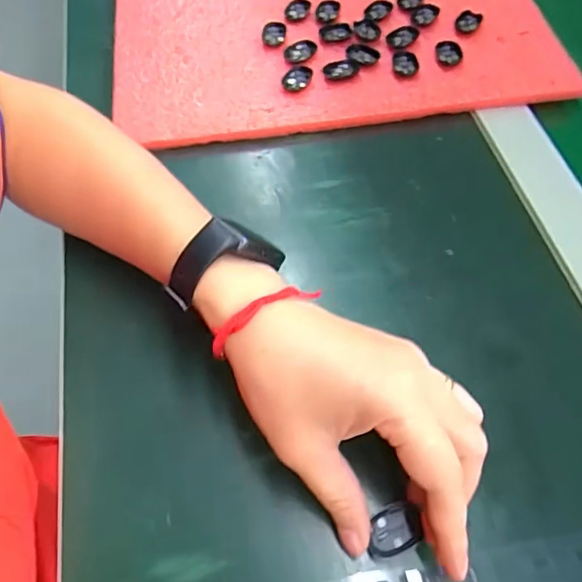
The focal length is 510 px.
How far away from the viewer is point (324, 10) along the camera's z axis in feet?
1.406

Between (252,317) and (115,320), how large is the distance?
0.113 metres

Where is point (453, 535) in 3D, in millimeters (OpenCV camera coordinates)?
(64, 96, 202)

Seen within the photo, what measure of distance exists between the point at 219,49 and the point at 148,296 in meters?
0.225

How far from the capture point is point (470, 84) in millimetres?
384

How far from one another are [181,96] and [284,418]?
281mm

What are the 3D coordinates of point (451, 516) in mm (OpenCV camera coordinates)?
(63, 88, 202)

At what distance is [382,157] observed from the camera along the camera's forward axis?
356 mm

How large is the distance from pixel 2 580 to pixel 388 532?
0.538 feet

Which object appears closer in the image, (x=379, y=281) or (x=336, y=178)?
(x=379, y=281)

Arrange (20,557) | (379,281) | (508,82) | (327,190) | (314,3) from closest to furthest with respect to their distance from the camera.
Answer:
(20,557) → (379,281) → (327,190) → (508,82) → (314,3)

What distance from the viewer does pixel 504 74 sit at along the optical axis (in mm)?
389

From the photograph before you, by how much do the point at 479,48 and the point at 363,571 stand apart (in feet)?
1.251

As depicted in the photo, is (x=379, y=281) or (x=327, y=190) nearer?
(x=379, y=281)

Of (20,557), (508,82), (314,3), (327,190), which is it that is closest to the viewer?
(20,557)

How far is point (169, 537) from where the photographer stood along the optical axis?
0.795 ft

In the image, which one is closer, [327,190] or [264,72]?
[327,190]

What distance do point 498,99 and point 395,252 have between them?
0.158 m

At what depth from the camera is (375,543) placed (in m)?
0.237

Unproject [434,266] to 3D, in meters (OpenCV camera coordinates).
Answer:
(0.089, -0.015, 0.319)

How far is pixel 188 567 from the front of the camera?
9.25 inches

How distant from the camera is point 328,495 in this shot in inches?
8.74

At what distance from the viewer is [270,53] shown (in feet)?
1.332
